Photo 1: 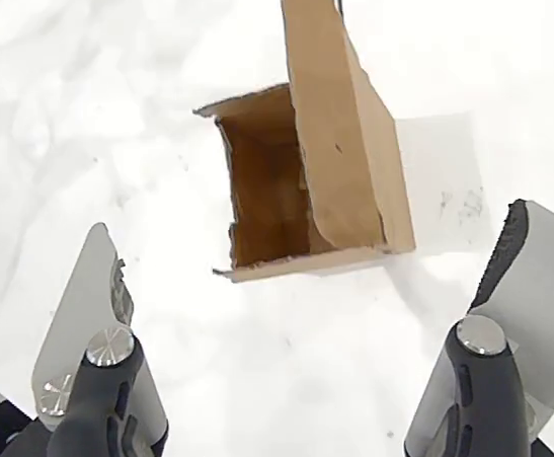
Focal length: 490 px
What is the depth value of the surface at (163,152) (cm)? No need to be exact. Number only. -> 36
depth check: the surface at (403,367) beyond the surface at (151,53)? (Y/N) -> N.
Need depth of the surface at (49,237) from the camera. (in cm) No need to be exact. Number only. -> 40
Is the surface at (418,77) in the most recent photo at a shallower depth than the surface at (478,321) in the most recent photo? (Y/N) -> N.
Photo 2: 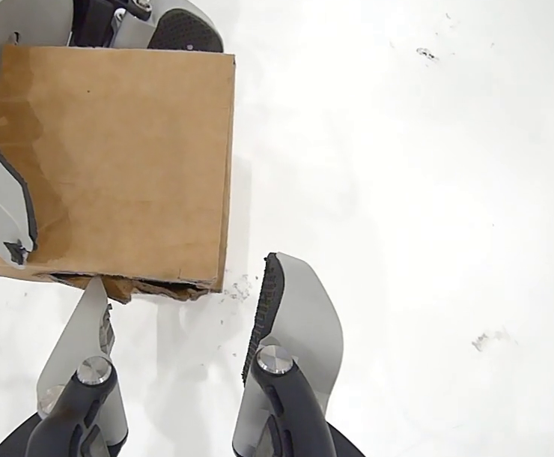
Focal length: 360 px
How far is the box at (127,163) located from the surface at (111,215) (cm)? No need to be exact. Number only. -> 2
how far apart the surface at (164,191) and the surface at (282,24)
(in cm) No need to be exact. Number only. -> 16
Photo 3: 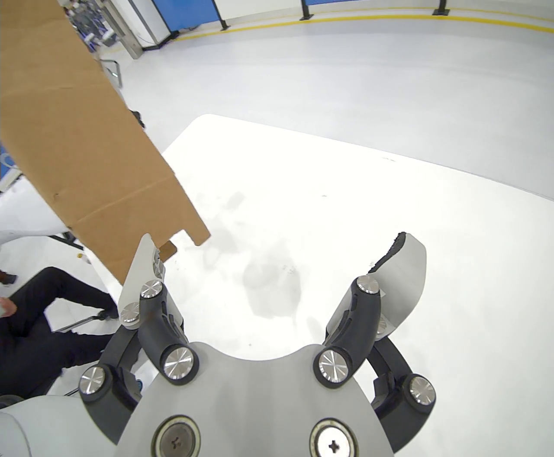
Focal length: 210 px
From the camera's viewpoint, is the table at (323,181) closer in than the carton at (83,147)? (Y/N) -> N.
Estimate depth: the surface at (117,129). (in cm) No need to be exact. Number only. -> 15
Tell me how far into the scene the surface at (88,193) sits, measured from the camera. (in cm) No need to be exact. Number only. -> 15
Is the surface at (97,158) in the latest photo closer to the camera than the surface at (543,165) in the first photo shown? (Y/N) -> Y.
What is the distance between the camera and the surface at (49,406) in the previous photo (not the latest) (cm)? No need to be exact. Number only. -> 7
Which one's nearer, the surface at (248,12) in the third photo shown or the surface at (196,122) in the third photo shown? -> surface at (196,122) in the third photo shown
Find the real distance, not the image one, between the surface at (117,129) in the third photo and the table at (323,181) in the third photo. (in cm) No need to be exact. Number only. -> 38
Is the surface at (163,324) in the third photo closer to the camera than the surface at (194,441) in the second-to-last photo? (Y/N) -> Y.
